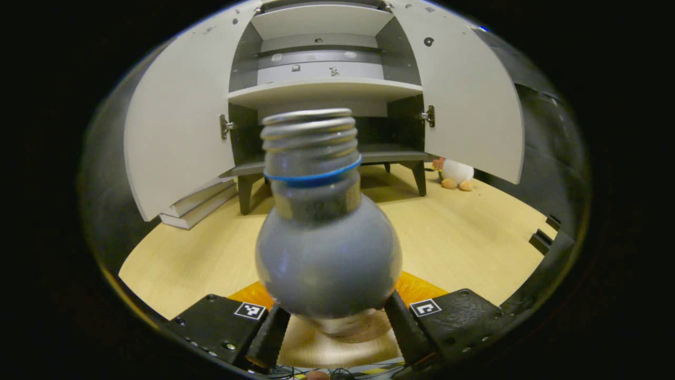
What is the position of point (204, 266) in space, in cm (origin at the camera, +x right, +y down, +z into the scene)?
(-22.1, 14.0, 19.1)

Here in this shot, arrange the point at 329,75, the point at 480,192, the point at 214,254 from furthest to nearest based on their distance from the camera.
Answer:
the point at 329,75 → the point at 480,192 → the point at 214,254

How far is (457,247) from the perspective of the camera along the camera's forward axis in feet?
0.675

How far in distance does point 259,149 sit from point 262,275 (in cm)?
51.5

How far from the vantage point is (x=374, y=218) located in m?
0.070

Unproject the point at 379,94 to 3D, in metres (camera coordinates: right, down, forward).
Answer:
(0.112, -0.297, 0.365)

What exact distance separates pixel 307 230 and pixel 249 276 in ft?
0.682

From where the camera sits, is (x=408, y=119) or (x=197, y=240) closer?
(x=197, y=240)

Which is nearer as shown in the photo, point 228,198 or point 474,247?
point 474,247

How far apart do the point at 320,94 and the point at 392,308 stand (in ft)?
1.538

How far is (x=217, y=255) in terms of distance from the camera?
0.727ft

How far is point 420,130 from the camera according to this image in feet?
1.123

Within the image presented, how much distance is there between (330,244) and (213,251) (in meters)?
0.300

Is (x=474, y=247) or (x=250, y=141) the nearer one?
(x=474, y=247)

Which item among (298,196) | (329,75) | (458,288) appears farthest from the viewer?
(329,75)

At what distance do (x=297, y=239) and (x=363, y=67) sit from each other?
2.339 ft

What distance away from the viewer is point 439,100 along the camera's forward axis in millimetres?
242

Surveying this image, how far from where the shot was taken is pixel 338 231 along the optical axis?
6.1cm

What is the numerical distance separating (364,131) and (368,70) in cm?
31.2

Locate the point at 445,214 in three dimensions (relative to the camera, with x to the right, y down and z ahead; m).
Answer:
(0.224, 0.050, 0.295)

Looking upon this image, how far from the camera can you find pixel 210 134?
0.208 metres

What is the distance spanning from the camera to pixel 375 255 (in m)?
0.061

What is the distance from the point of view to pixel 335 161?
0.056 meters
